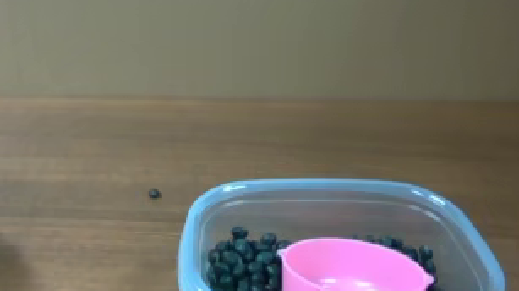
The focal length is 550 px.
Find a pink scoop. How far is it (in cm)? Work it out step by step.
Position in the image: (354, 271)
Opposite edges: (282, 274), (433, 278)
Apparent span = sqrt((433 - 282)**2 + (278 - 274)**2) = 151 px
Real span ~ 7.6 cm
Depth = focal length * real span / apparent span = 550 * 7.6 / 151 = 27.7 cm
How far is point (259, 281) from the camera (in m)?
0.300
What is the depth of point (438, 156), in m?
0.519
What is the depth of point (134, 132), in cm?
55.8
